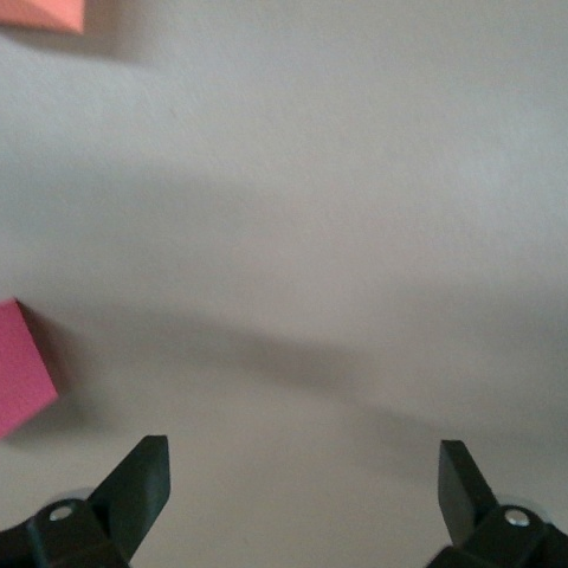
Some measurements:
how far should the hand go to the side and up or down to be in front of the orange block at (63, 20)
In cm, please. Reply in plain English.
I'd say 10.8 cm to the left and 17.6 cm up.
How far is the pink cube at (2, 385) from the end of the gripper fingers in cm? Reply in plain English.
16.4 cm.
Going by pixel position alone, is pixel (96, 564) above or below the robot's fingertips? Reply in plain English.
In the shot, pixel (96, 564) is below the robot's fingertips.
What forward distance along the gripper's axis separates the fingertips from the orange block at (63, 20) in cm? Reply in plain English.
The orange block at (63, 20) is 5.0 cm ahead.
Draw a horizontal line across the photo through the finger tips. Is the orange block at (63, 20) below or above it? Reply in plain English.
In the photo, the orange block at (63, 20) is above the finger tips.
